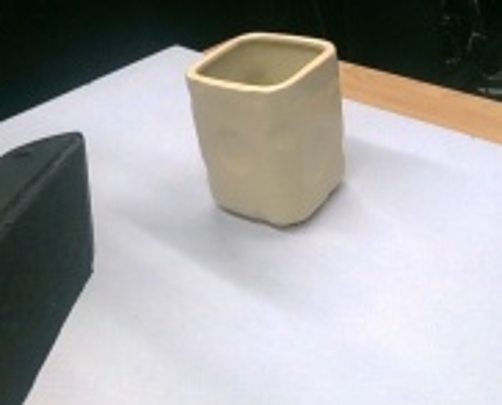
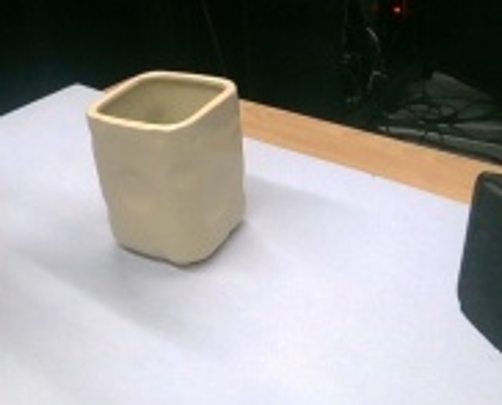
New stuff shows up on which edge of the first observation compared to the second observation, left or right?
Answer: left
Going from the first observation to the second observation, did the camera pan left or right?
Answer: right
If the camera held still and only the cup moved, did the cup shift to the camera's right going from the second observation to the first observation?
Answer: yes
